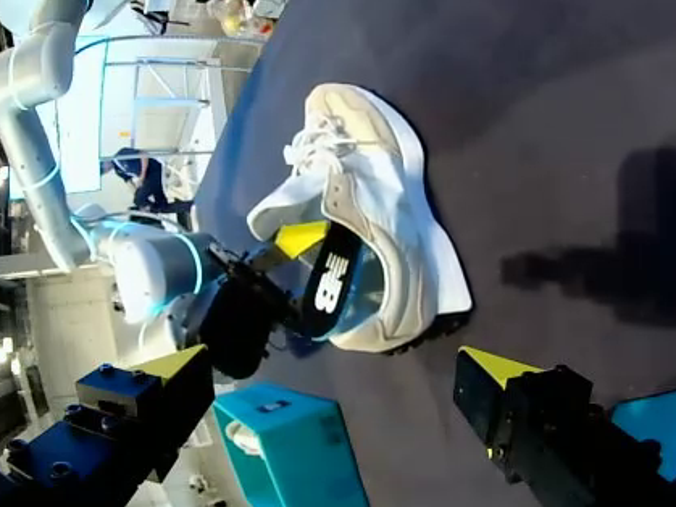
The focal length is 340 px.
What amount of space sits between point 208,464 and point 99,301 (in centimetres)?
451.3

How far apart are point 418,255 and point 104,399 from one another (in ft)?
0.796

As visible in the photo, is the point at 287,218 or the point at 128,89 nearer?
the point at 287,218

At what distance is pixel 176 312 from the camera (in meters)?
0.346

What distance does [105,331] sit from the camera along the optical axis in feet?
19.167

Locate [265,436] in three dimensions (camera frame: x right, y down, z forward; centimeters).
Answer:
(-10.2, 26.5, 43.2)

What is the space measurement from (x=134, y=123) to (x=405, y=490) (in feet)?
12.294

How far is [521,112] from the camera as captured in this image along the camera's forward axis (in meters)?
0.220

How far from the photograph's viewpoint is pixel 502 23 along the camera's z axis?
210 millimetres

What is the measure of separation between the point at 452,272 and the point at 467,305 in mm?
33

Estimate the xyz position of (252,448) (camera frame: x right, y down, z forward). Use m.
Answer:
(-0.164, 0.385, 0.578)

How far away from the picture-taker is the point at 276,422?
1.526ft

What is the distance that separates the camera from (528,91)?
0.211m

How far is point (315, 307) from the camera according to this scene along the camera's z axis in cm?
24.0

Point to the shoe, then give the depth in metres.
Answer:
(378, 207), 0.268 metres

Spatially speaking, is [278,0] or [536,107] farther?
[278,0]

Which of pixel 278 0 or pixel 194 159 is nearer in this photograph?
pixel 278 0

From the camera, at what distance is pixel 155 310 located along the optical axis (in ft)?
1.083
